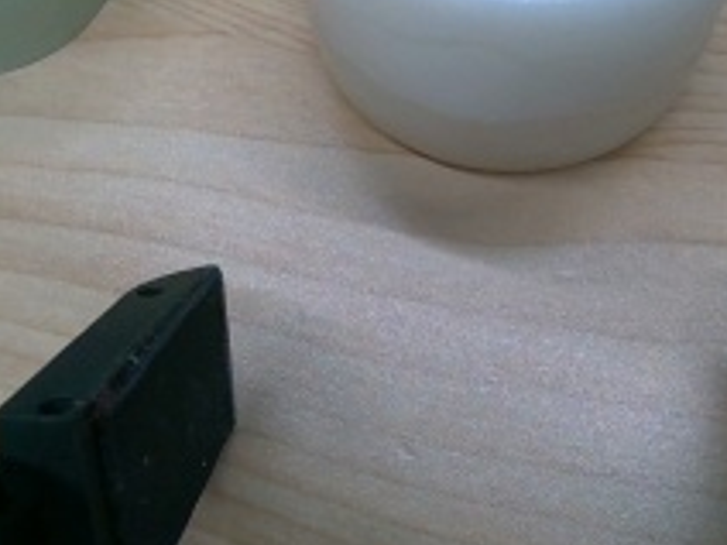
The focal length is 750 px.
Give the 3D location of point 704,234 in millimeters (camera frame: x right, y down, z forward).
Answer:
(54, -6, 113)

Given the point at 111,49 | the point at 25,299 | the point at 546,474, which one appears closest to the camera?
the point at 546,474

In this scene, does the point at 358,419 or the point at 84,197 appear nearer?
the point at 358,419

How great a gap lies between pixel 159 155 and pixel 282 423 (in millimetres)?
52

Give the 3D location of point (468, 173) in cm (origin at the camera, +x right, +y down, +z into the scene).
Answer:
(1.7, -1.6, 12.2)

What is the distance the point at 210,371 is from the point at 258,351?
0.98 inches

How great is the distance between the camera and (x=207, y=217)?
123mm

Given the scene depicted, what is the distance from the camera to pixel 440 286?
113 millimetres

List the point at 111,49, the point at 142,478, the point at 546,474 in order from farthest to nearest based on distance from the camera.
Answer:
the point at 111,49 > the point at 546,474 > the point at 142,478

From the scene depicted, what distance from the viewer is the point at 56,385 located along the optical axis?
0.067 m

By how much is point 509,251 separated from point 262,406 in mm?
44

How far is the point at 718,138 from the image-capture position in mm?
121

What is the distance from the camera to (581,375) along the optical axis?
0.342 ft

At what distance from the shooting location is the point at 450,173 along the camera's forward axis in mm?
123

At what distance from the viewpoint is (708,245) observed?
0.112 meters

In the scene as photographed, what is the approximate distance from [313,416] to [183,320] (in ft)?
0.104

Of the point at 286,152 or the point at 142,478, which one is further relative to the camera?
the point at 286,152

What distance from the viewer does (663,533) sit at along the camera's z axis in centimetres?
9.3

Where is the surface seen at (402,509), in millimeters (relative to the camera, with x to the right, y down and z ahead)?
(5, 31, 98)

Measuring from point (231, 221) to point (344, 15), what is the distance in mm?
37

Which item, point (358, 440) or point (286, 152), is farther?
point (286, 152)

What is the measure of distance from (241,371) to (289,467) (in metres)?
0.016

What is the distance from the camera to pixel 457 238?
0.117 m
